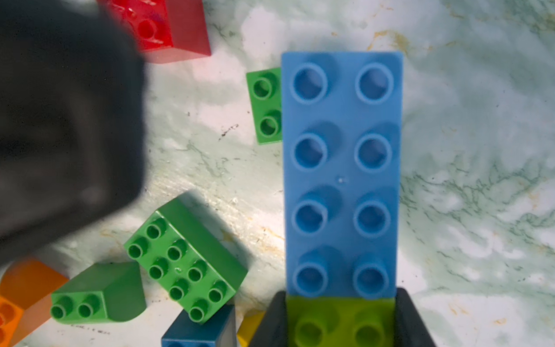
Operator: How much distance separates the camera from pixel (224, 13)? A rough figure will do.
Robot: I'd say 7 in.
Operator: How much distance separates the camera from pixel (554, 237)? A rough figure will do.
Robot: I'd say 6 in.
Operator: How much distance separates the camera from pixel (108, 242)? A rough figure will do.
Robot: I'd say 9 in.
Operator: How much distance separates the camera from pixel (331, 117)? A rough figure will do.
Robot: I'd say 3 in.
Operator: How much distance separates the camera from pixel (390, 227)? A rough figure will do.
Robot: I'd say 3 in.
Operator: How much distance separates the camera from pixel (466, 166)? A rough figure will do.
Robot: I'd say 6 in.
